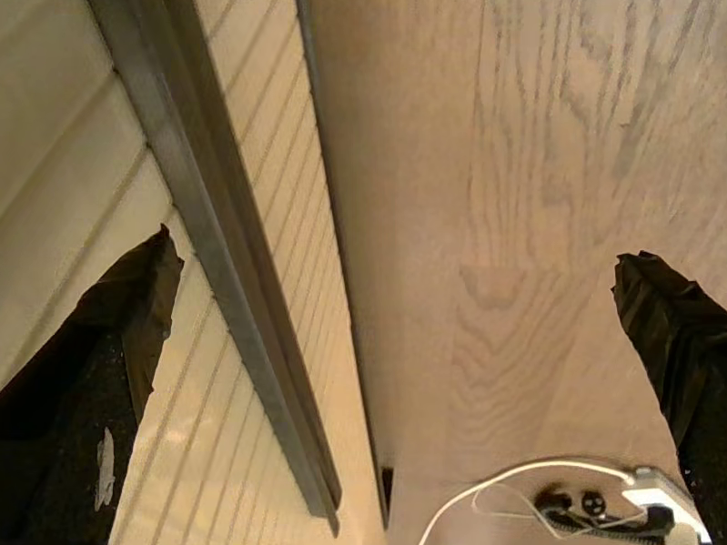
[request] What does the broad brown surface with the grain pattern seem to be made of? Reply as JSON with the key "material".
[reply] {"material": "wood or wood-look laminate"}
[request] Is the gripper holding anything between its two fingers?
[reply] No, nothing.
[request] How far back is the surface at [499, 216] relative to the surface at [218, 361], as seen by the camera? Use a full sentence.
[reply] Depth-wise, the surface at [499, 216] exceeds the surface at [218, 361] by 29.6 centimetres.
[request] I need the actual distance from the surface at [499, 216] to the surface at [531, 134], not the on-screen one. Use a full sentence.
[reply] A string stretched from the surface at [499, 216] to the surface at [531, 134] would measure 8.7 centimetres.
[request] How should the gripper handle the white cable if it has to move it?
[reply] Grip it gently and avoid yanking it.
